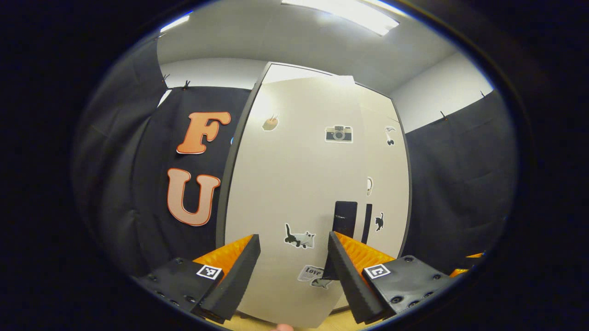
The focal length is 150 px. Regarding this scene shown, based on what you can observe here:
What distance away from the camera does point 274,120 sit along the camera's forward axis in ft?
1.090

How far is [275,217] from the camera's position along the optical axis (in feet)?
0.896

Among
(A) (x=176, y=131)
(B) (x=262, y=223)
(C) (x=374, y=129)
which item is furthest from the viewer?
(A) (x=176, y=131)

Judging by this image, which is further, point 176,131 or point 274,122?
point 176,131

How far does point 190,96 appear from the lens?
73.2 cm

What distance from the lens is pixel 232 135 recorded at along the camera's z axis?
76.6cm

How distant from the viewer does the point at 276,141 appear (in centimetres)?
31.6

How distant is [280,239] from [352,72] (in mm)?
2173

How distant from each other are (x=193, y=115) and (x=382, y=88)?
7.463 feet

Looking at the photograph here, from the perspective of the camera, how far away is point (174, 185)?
1.949 feet

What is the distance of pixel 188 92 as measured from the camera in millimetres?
732

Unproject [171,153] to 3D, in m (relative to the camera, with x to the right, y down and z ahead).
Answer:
(-0.695, -0.094, 0.620)

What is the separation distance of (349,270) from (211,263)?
96mm

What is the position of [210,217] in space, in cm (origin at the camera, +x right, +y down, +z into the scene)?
(-43.1, 28.7, 63.3)

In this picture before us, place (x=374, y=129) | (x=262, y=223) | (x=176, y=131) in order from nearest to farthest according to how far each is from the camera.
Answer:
(x=262, y=223), (x=374, y=129), (x=176, y=131)

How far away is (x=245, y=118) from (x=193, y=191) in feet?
1.873

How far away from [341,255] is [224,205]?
25.7cm

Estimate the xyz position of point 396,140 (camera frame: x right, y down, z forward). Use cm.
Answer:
(33.3, -10.3, 38.7)

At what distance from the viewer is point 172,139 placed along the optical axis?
0.634 metres

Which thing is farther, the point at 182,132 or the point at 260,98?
the point at 182,132

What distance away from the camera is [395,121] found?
1.344ft

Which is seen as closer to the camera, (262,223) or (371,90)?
(262,223)

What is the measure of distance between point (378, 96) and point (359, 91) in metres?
0.091
